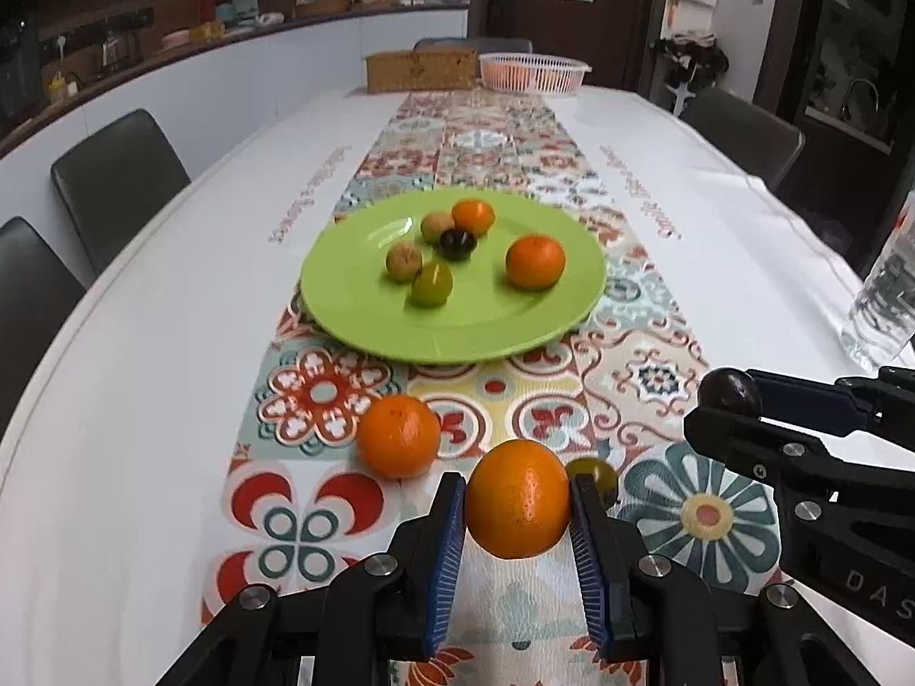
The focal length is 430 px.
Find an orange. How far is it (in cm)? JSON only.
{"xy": [515, 505], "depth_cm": 10.4}
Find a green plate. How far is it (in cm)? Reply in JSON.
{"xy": [488, 319], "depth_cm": 27.2}
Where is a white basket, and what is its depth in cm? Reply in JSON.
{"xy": [520, 73], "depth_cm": 76.2}
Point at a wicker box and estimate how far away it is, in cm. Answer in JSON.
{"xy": [411, 70], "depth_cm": 77.1}
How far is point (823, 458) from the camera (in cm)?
9.9
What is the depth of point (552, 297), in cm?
27.9
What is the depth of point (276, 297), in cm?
28.6
